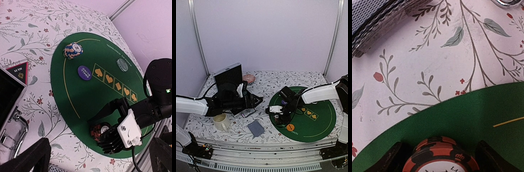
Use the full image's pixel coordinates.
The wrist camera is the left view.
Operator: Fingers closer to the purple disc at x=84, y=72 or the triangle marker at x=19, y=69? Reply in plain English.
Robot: The triangle marker.
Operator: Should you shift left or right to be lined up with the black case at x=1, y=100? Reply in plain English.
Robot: The answer is left.
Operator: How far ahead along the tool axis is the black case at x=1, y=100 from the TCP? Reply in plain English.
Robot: It's 6.9 cm.
